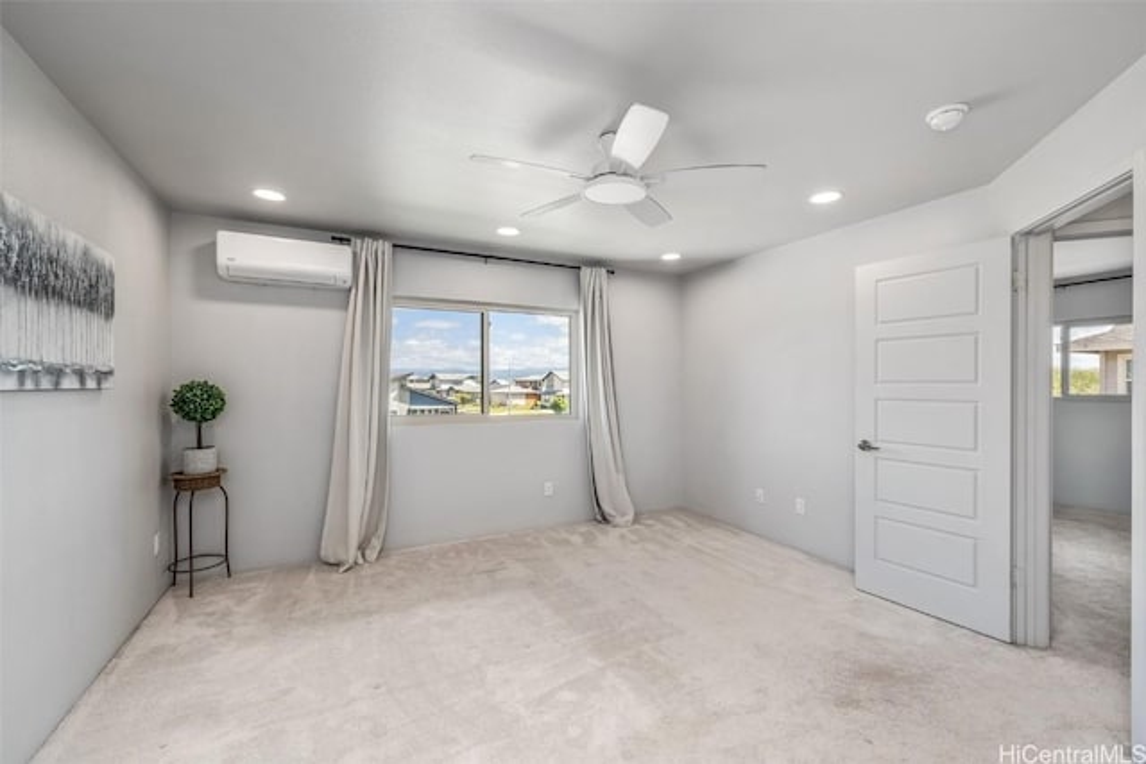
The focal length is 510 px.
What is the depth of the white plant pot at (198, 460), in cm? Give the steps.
Edges: (182, 460), (218, 460)
Physical span ≈ 21.7 cm
Apparent span = 218 - 182 = 36 px
Depth = focal length × physical span / apparent span = 510 × 21.7 / 36 = 307.4 cm
